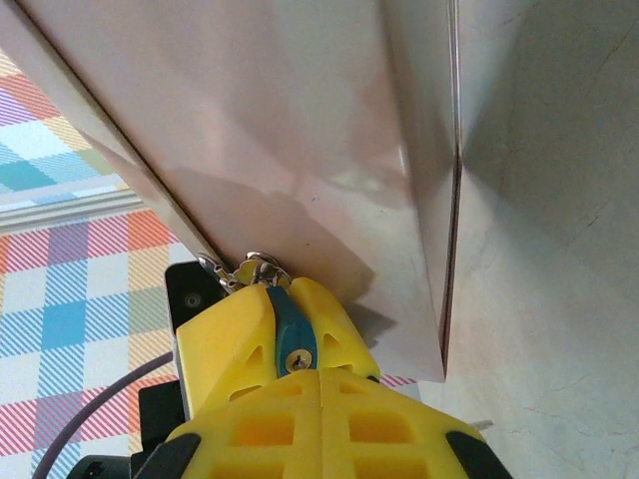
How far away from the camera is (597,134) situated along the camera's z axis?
16.1 centimetres

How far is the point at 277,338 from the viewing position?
10.4 cm

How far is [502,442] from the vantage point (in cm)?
31.7

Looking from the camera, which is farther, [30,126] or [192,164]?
[30,126]

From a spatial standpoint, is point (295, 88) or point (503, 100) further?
point (503, 100)

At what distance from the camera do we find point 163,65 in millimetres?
79

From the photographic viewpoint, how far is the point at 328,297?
123mm

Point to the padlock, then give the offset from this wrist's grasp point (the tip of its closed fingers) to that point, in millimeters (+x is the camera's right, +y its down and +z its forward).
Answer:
(292, 336), offset (-7, -10, 10)

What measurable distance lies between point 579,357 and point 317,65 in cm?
20.6

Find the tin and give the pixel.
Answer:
[300, 121]

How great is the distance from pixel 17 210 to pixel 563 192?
3.300 feet

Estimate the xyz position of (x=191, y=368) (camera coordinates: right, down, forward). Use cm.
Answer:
(-3.5, 3.6, 11.1)

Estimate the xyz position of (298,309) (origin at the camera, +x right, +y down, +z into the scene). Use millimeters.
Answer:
(-5, 19, 107)

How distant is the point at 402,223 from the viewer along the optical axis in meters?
0.101

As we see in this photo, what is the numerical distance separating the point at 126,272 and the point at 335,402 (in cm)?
82.9

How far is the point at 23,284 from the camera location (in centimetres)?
80.4

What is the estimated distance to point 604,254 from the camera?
16.9cm

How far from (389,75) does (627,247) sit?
5.66 inches
